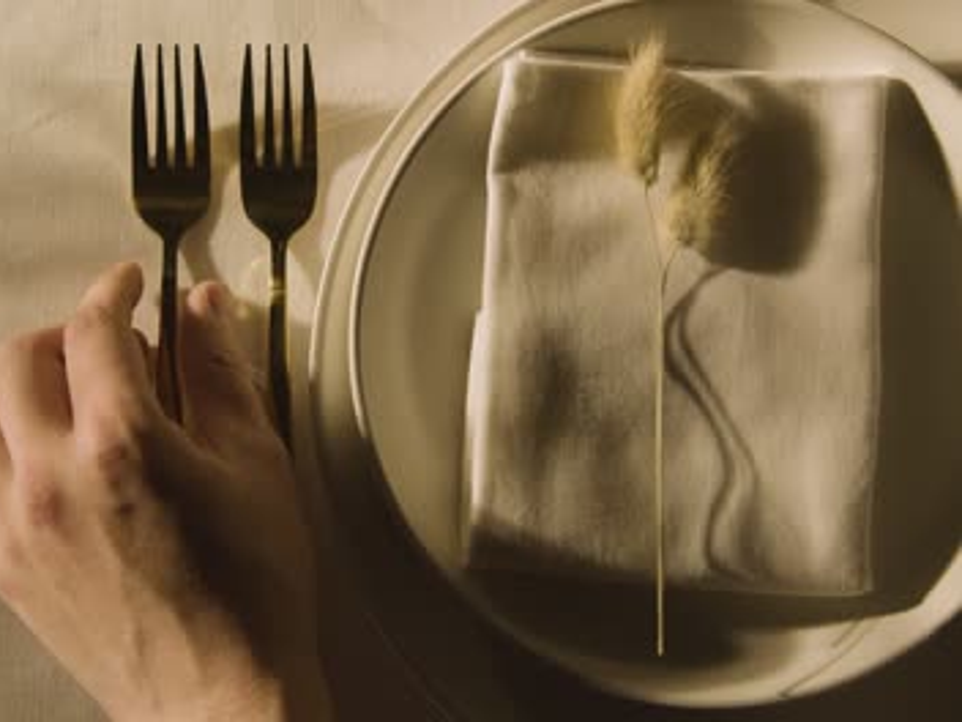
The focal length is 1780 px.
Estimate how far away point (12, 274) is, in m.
0.63
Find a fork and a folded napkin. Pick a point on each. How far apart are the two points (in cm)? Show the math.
Fork: pixel (280, 198), depth: about 60.5 cm
Folded napkin: pixel (720, 340), depth: about 57.6 cm
Gap across the image: about 15.1 cm
Depth gap = 60.5 - 57.6 = 2.9 cm
Distance = sqrt(gap across the image^2 + depth gap^2) = sqrt(15.1^2 + 2.9^2) = 15.4 cm
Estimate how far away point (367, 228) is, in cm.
58.0
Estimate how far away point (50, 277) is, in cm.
62.8
